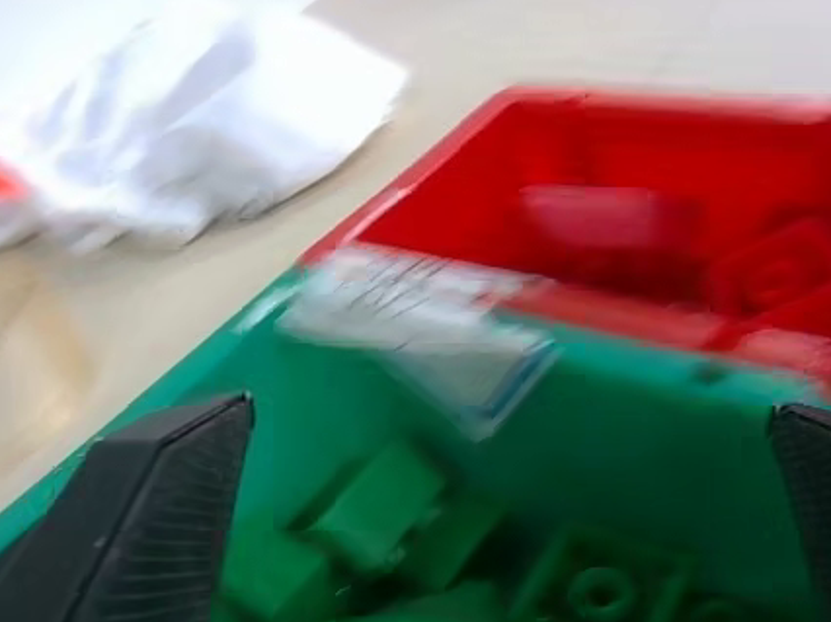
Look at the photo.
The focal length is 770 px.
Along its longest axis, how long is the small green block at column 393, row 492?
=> 1.4 inches
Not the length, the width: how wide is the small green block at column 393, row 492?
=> 0.8 inches
